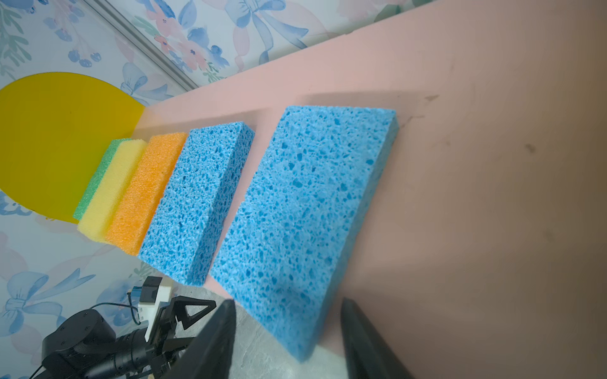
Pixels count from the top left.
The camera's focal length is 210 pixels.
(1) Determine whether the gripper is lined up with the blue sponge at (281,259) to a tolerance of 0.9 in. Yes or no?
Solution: Yes.
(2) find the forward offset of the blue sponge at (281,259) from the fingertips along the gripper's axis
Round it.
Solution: Looks like 2 cm.
